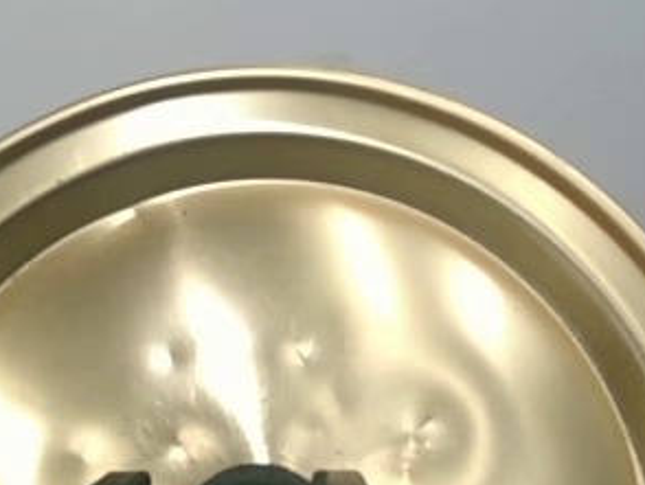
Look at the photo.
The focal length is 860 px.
Need depth of the point at column 7, row 152 from the camera. Measure in millimetres.
Answer:
151
Estimate how far from the lens the point at column 521, row 273 is. Measure in millimetres.
Answer:
152
Need depth of the point at column 464, row 356 from the camera. Measure in millimetres.
Answer:
149
Where along the depth axis is the point at column 53, row 268, counting from the camera? Measure in millimetres.
Answer:
156
distance camera the point at column 404, row 260
Measure in millimetres.
Answer:
154
Looking at this photo, what's the depth of the point at column 341, row 374? Measure in millimetres.
Answer:
148
Depth reading at the point at column 165, row 163? Measure in millimetres.
Answer:
154
